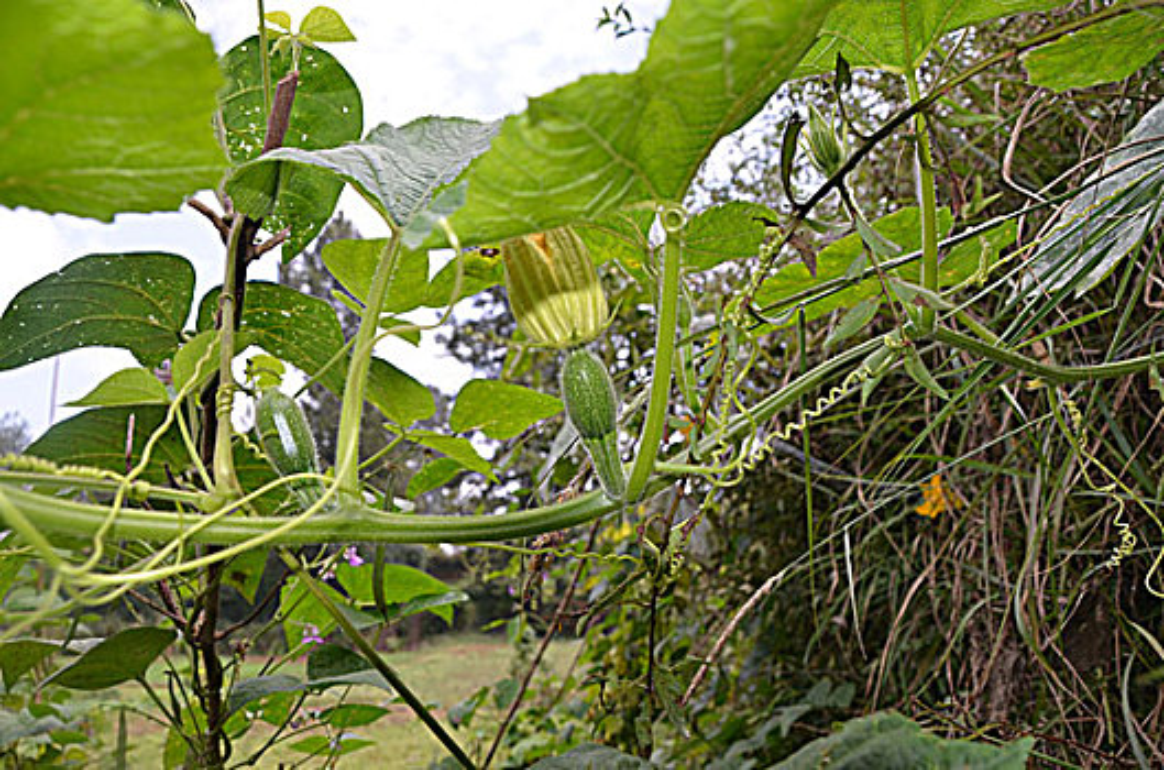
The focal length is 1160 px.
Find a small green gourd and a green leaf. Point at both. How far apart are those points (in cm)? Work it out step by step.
Small green gourd: pixel (595, 416), depth ≈ 56.2 cm
Green leaf: pixel (375, 166), depth ≈ 52.2 cm
Offset across the image ≈ 15.1 cm
Depth offset = 56.2 - 52.2 = 4.0 cm
Straight-line distance = √(offset across the image² + depth offset²) = √(15.1² + 4.0²) = 15.6 cm
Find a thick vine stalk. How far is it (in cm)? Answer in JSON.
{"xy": [661, 355], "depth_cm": 53.7}
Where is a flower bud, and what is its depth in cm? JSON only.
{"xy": [555, 289], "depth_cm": 56.9}
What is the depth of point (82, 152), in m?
0.43
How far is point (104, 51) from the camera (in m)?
0.39
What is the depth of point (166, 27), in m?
0.39
